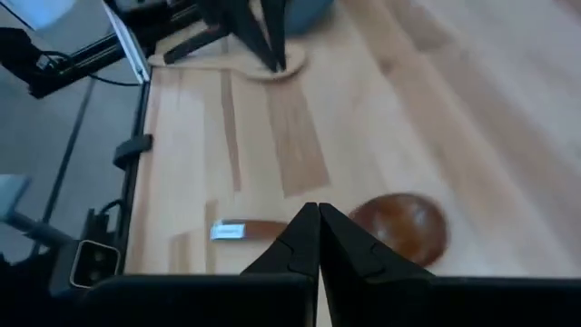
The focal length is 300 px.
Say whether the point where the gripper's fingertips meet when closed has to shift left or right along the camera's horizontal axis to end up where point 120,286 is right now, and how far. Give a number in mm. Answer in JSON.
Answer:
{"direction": "left", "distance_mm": 30}

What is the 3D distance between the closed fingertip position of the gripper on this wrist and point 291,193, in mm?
174

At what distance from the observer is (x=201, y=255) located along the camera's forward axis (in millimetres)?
282

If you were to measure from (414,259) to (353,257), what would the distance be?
0.161 m

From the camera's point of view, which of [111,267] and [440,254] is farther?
[111,267]

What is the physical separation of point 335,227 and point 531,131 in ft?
0.799

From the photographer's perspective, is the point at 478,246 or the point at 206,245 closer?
the point at 478,246

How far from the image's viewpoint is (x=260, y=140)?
1.087 ft

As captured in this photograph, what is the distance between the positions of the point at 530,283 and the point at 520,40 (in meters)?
0.341

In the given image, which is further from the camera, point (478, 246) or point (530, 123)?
point (530, 123)

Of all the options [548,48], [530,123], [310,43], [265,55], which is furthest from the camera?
[310,43]

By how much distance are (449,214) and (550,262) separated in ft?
0.209

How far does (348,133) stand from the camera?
296 mm

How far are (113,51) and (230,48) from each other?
26.8cm

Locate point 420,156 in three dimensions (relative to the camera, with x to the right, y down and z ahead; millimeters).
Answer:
(114, -7, 258)

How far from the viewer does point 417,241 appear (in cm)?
20.3

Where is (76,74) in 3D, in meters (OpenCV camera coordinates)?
(-0.420, -0.175, 0.574)

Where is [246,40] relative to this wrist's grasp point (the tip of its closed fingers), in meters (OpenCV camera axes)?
(-0.039, -0.099, 0.082)

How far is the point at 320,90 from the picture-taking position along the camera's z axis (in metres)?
0.339

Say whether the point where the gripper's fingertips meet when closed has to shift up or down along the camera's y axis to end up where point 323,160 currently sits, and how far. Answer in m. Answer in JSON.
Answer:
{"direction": "up", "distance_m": 0.022}

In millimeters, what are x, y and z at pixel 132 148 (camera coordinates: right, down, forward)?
(-211, -21, 392)

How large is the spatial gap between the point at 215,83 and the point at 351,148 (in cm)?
23.2

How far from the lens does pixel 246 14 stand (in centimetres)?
18.3

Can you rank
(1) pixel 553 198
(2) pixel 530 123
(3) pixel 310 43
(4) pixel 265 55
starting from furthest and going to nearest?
1. (3) pixel 310 43
2. (2) pixel 530 123
3. (1) pixel 553 198
4. (4) pixel 265 55

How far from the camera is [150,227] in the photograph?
32.2 centimetres

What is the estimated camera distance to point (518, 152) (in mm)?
232

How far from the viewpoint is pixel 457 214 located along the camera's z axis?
22.4 cm
